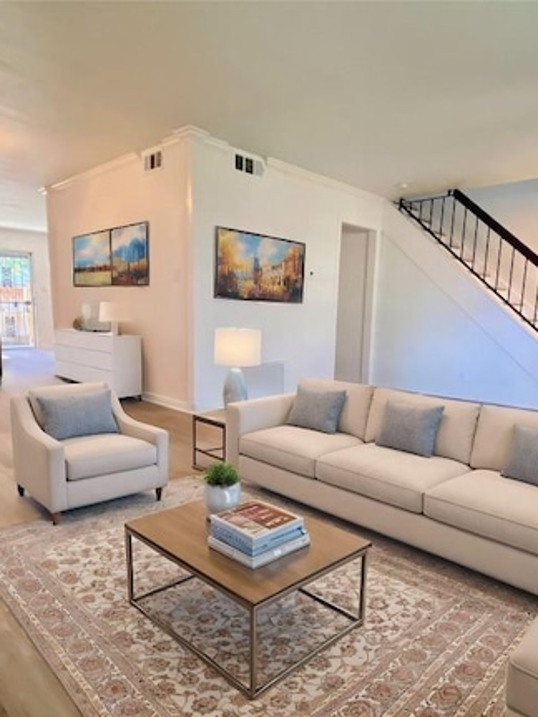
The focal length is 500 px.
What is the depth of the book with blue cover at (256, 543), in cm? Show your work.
Endpoints: (208, 539), (309, 541)
Physical size ≈ 38.5 cm
Size in pixels = sqrt((309 - 208)^2 + (541 - 539)^2) = 101 px
Depth = focal length * physical size / size in pixels = 500 * 38.5 / 101 = 190.6 cm
